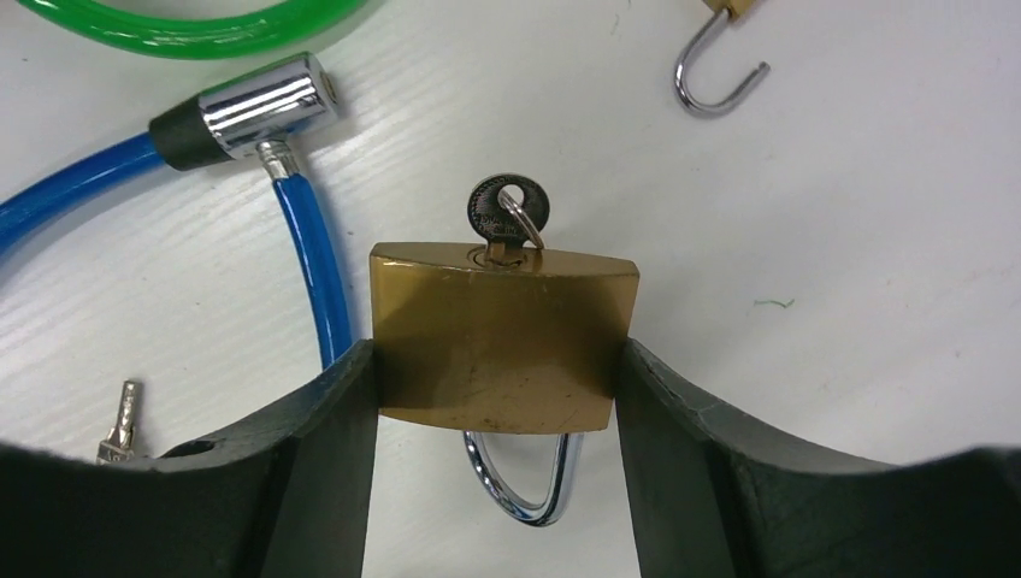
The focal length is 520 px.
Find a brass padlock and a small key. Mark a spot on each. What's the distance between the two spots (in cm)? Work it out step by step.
Brass padlock: at (501, 316), depth ≈ 12.7 cm
Small key: at (114, 446), depth ≈ 20.0 cm
Difference in the image plane ≈ 16.0 cm
Depth difference = 20.0 - 12.7 = 7.3 cm
Straight-line distance = √(difference in the image plane² + depth difference²) = √(16.0² + 7.3²) = 17.6 cm
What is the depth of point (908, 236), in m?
0.21
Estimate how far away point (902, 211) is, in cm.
21.1
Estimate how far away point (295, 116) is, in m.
0.17
